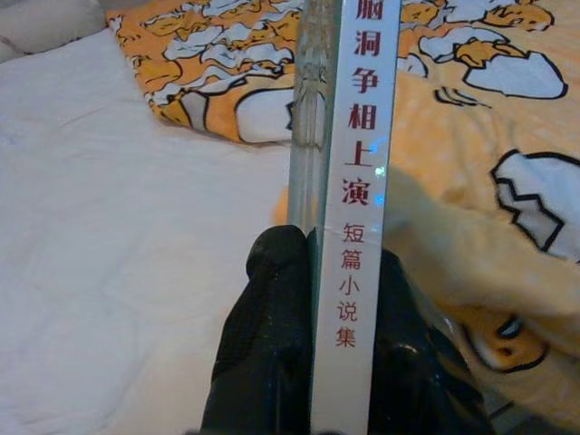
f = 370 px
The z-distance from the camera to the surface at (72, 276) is 38.0 cm.
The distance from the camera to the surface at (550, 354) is 28.1 cm.
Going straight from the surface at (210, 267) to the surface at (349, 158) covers 31.9 cm.
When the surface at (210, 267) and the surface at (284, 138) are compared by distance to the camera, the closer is the surface at (210, 267).
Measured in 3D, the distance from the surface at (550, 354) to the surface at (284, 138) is 35.5 cm.
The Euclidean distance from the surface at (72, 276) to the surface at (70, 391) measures 12.5 cm.
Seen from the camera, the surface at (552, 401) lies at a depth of 30.8 cm.
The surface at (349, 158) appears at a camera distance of 6.3 cm.
